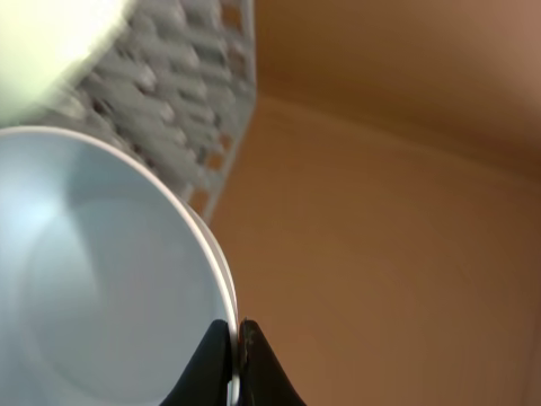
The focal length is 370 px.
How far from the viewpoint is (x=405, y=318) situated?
658 millimetres

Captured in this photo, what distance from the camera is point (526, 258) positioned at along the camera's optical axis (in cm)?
68.1

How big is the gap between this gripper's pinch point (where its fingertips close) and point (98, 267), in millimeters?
69

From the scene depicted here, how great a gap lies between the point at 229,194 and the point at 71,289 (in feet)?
1.824

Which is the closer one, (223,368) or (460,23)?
(223,368)

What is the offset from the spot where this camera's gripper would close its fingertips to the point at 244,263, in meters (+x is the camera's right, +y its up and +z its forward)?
(-0.040, -0.076, 0.574)

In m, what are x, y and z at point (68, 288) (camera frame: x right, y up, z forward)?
(-0.080, -0.034, 0.137)

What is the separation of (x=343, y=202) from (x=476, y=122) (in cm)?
24.4

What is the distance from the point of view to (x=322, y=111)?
0.711 meters

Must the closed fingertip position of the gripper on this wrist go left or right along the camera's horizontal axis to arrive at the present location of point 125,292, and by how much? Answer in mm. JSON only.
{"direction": "left", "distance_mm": 45}

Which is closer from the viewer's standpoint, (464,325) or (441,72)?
(441,72)

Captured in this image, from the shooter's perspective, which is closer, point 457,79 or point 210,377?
point 210,377

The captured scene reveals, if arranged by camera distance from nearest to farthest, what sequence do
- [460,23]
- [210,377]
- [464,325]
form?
[210,377] → [460,23] → [464,325]

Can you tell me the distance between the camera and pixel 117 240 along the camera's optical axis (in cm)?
13.1

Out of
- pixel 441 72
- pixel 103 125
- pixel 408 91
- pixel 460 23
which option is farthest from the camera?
pixel 408 91

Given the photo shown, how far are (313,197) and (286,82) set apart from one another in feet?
0.707

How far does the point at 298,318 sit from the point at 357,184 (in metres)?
0.268

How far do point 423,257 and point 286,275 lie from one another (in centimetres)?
24.3

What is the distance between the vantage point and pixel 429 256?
67.9 centimetres

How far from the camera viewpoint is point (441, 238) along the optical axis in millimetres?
685

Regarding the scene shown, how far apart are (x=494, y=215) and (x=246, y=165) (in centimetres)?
45.5

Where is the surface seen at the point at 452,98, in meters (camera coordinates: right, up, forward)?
(0.271, 0.157, 0.577)

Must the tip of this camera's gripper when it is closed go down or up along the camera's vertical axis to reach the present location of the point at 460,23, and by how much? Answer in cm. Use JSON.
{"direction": "up", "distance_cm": 24.0}

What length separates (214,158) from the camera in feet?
1.850

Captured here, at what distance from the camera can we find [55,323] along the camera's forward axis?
139 millimetres

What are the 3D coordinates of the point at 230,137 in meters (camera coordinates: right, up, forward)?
(-0.064, 0.103, 0.570)

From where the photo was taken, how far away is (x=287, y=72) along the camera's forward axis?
0.635 m
